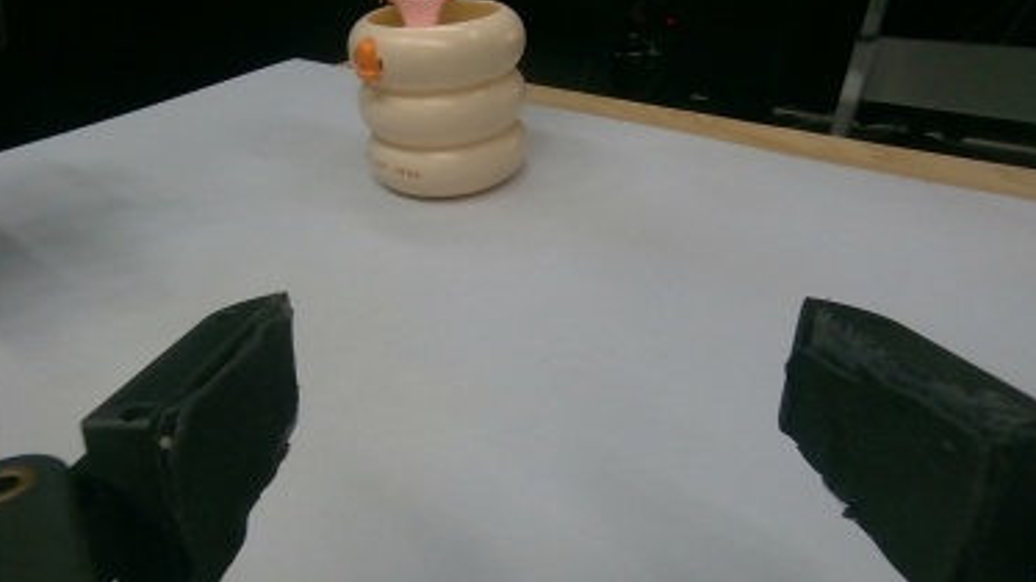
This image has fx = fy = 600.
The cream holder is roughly 95 mm across.
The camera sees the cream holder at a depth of 330 mm.
